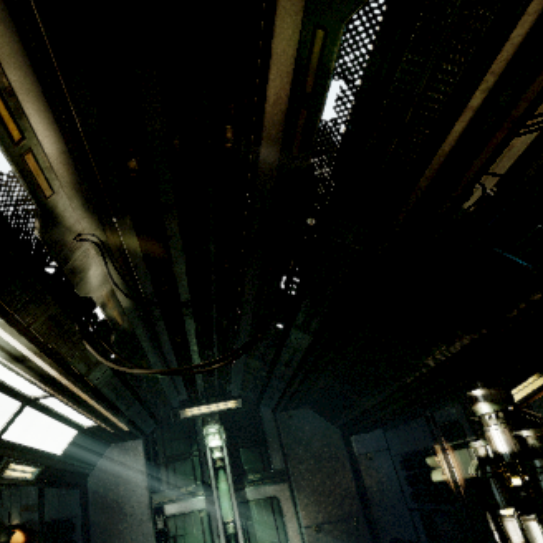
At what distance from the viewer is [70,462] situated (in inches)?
469

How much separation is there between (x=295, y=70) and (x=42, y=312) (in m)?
3.57

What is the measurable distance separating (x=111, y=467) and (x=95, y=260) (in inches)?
416

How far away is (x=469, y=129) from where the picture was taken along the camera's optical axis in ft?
11.8

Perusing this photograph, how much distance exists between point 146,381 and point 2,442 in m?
3.20

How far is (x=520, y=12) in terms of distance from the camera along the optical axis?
267 cm

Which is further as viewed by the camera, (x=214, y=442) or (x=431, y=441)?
(x=214, y=442)

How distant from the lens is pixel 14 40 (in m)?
2.70

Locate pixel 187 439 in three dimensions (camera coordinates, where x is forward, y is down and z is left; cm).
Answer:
(1480, 444, 238)

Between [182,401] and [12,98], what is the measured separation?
13.0m

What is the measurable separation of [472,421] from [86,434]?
25.6ft

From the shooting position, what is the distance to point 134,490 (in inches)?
558

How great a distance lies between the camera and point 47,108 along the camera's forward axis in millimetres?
3260

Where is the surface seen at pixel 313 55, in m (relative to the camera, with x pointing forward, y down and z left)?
(3.37, -1.42, -0.26)

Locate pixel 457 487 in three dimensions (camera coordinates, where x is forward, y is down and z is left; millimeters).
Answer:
(11667, 4098, -3481)

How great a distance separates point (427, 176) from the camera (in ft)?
13.4

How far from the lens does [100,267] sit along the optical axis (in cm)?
567

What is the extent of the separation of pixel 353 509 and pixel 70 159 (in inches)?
519

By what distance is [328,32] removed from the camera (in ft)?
10.4
